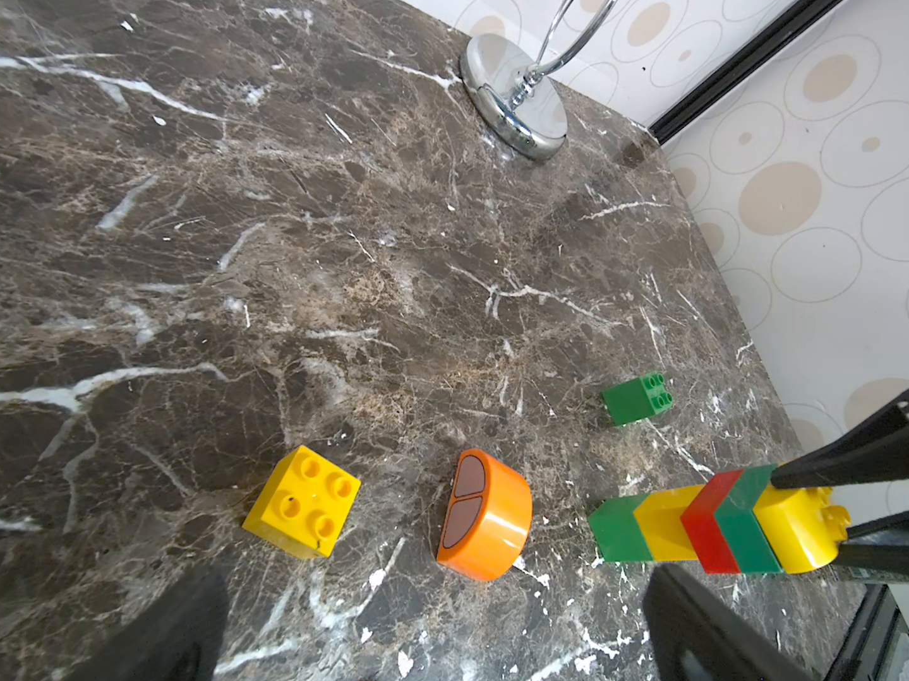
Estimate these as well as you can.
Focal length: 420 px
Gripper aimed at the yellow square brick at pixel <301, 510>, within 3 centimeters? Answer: Nope.
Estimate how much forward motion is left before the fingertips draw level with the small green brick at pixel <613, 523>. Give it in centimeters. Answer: 15 centimeters.
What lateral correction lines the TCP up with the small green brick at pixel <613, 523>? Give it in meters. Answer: Right 0.13 meters.
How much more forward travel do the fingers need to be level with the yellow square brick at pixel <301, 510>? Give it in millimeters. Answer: 63 millimeters.
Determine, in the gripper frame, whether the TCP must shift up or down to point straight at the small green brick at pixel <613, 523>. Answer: Down.
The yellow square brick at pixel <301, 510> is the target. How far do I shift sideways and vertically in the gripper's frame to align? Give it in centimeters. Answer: Left 5 centimeters / down 4 centimeters.
